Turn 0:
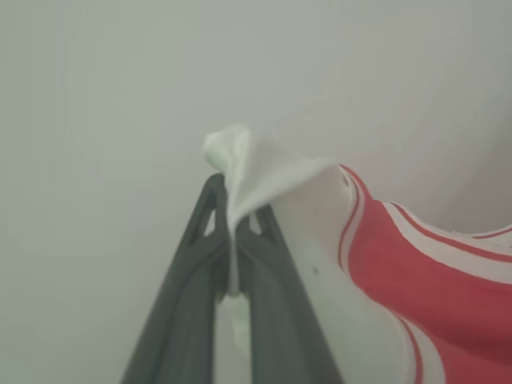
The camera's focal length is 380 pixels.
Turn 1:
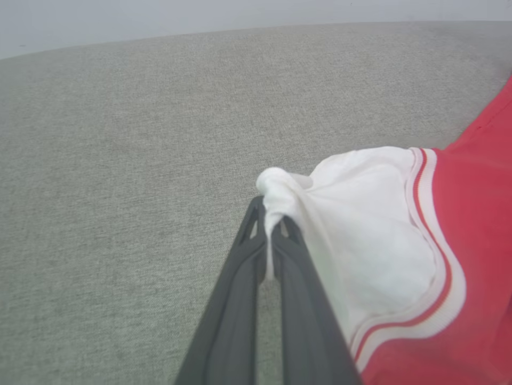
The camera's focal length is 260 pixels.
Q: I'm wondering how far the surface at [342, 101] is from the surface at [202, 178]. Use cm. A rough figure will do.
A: 15 cm
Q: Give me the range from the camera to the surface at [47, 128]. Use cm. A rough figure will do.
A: 24 cm
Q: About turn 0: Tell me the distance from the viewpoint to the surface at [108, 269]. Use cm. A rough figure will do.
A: 31 cm
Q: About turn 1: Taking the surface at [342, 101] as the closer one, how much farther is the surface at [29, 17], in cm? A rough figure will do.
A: 24 cm
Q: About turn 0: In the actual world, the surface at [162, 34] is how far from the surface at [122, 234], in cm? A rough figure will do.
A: 17 cm
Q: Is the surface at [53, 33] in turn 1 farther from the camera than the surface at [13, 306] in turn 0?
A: Yes
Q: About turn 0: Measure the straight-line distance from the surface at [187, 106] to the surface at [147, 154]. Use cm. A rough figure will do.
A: 5 cm
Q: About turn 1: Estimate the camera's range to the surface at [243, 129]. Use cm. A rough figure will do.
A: 22 cm
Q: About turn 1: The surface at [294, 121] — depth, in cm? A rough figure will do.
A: 22 cm
